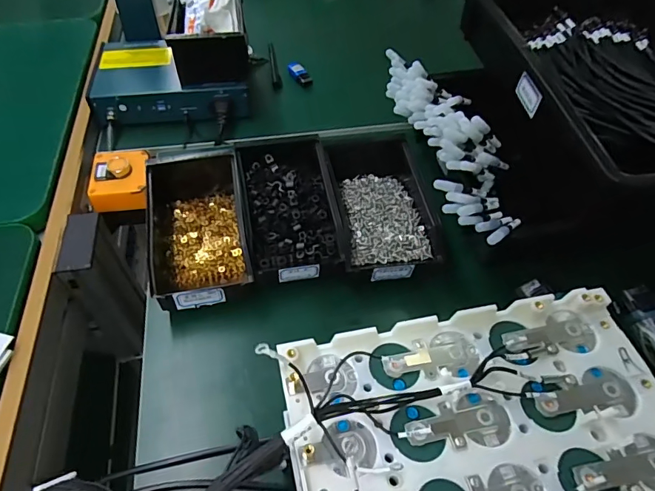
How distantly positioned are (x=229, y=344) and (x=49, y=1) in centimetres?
117.6

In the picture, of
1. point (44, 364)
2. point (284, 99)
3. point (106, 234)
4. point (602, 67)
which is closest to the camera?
point (44, 364)

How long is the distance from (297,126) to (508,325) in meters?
0.454

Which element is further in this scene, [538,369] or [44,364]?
[44,364]

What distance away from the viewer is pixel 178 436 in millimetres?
404

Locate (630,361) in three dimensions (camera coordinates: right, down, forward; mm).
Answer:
(195, 75, 306)

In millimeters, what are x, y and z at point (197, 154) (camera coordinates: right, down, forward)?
(-187, -131, 626)

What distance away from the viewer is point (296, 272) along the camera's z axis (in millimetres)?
466

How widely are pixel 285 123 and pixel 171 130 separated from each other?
171mm

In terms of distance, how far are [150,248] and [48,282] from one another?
0.124 meters

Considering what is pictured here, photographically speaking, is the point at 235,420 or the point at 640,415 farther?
the point at 235,420

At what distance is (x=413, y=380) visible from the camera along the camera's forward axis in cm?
29.1

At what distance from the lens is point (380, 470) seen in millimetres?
255

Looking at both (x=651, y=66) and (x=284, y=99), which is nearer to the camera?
(x=651, y=66)

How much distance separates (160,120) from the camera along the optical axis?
0.637 metres

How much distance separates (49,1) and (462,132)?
1.211 metres

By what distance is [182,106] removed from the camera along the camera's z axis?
2.099 ft

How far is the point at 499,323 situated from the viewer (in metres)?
0.319

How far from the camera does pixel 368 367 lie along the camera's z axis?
0.967ft

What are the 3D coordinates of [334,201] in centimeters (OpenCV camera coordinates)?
(0.6, -4.7, 47.9)

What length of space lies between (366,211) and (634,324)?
288 mm

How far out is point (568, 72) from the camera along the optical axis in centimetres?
57.8

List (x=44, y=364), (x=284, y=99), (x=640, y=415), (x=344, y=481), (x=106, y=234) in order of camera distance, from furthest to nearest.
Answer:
1. (x=284, y=99)
2. (x=106, y=234)
3. (x=44, y=364)
4. (x=640, y=415)
5. (x=344, y=481)
